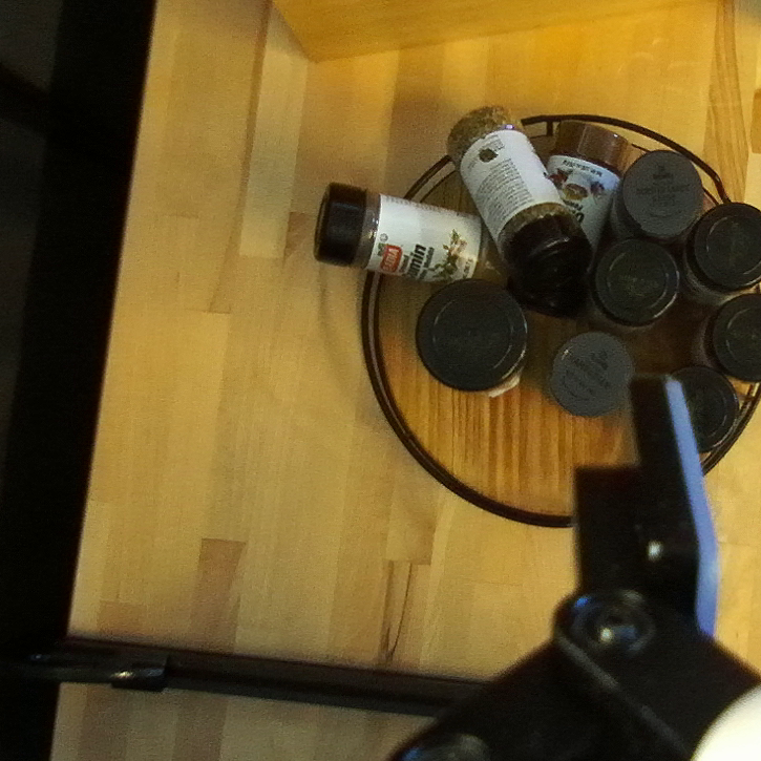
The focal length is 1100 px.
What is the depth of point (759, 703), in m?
0.081
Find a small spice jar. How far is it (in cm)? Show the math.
Pixel: (466, 328)
Endpoints: (416, 327), (527, 344)
Size in the image = √((527 − 416)² + (344 − 327)²) = 112 px
True size ≈ 5.4 cm
Depth = focal length × true size ÷ size in the image = 1100 × 5.4 ÷ 112 = 53.0 cm
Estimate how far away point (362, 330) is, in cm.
66.2
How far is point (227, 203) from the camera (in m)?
0.690
